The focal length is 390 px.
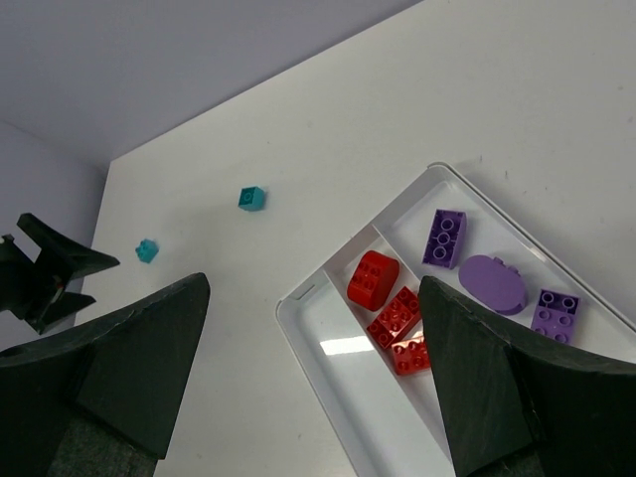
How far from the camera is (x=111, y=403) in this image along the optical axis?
0.09 m

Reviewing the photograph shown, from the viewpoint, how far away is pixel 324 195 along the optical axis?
1.800ft

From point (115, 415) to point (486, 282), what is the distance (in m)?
0.34

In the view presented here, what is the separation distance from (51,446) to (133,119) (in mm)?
872

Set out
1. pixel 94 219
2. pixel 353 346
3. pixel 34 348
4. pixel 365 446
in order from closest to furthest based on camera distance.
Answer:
pixel 34 348 < pixel 365 446 < pixel 353 346 < pixel 94 219

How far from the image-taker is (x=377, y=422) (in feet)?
1.33

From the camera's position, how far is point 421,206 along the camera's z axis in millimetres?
460

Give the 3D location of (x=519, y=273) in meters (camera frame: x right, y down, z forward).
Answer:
(0.189, 0.036, 0.380)

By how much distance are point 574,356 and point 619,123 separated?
41.6 cm

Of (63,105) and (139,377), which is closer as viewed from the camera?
(139,377)

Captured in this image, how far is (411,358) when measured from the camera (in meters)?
0.39

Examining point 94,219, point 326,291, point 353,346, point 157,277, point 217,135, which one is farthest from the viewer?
point 94,219

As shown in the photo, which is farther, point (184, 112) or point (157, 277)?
point (184, 112)

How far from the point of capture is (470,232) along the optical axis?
16.56 inches

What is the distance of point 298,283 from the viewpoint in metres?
0.52

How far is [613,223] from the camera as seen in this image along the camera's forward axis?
359mm

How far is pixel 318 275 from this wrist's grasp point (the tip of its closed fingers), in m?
0.32

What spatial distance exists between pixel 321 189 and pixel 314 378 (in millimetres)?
255

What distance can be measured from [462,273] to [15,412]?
36.6 cm

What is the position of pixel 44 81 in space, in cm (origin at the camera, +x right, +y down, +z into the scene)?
(-52.0, -28.5, 71.3)

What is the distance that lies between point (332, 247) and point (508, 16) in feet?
1.22

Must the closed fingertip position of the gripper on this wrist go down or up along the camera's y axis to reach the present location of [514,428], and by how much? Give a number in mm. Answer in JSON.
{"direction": "down", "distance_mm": 17}

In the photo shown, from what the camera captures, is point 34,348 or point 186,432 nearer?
point 34,348

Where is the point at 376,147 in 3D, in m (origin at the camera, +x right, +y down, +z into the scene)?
(0.068, -0.121, 0.530)

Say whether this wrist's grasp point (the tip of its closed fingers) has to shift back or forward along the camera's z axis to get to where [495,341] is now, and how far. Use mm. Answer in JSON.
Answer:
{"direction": "back", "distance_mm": 66}

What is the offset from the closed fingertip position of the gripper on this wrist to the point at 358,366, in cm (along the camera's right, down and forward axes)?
(4.1, 12.6, 28.6)

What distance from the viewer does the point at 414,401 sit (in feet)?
1.25
